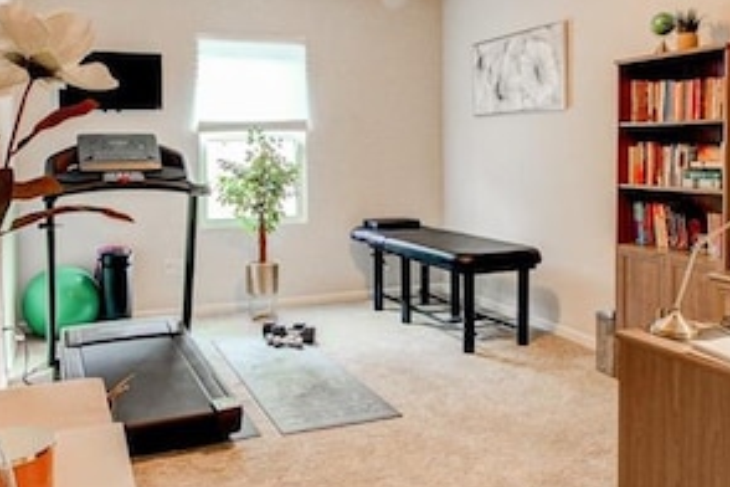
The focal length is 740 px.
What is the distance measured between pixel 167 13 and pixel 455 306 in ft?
10.4

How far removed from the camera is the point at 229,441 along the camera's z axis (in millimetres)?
3512

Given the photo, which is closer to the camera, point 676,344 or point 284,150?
point 676,344

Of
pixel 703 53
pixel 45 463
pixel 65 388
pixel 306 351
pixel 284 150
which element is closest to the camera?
pixel 45 463

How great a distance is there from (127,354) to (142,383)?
487 millimetres

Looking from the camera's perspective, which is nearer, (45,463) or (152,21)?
(45,463)

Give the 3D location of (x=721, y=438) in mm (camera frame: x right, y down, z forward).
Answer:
(956, 514, 2029)

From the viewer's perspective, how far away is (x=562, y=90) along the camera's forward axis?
195 inches

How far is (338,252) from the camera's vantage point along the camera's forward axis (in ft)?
20.9

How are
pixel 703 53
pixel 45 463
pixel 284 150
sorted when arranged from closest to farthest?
pixel 45 463
pixel 703 53
pixel 284 150

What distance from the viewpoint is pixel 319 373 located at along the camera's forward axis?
14.6 ft

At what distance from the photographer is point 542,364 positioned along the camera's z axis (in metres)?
4.57

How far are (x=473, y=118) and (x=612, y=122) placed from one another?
5.49 feet

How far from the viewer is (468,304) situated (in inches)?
185

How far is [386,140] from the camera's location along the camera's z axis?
642 centimetres

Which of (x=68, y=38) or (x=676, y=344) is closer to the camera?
(x=68, y=38)

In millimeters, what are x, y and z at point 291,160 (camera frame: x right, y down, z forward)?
(-601, -707, 6147)

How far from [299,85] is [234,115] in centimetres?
59

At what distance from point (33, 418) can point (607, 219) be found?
3712 mm

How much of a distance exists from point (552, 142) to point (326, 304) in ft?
7.56

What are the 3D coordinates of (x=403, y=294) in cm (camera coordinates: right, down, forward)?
(29, 36, 563)

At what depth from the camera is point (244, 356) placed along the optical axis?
4863 millimetres

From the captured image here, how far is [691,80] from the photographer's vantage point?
150 inches
